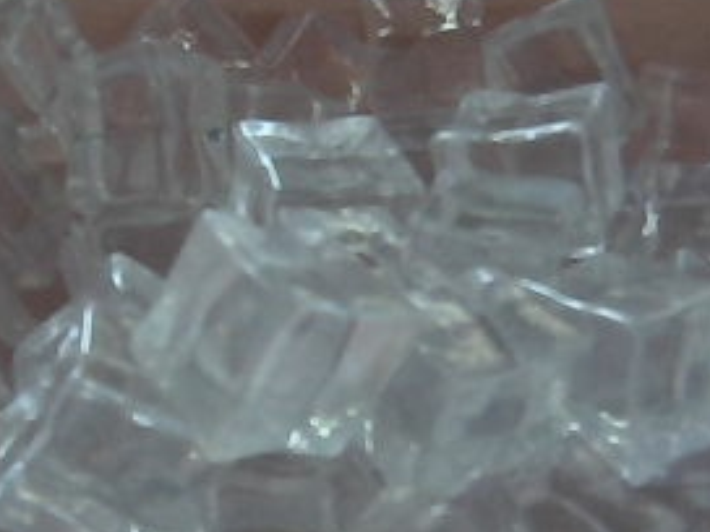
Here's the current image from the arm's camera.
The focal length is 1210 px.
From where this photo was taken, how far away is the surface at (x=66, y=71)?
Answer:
Approximately 211 mm.
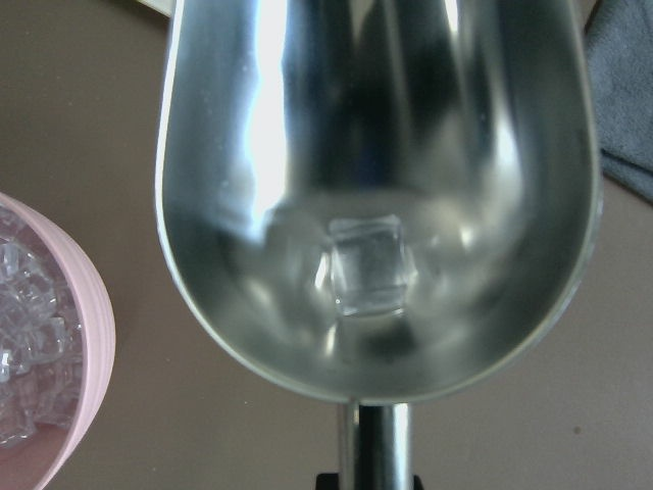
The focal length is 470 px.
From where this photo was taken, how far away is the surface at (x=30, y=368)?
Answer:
Approximately 296 mm.
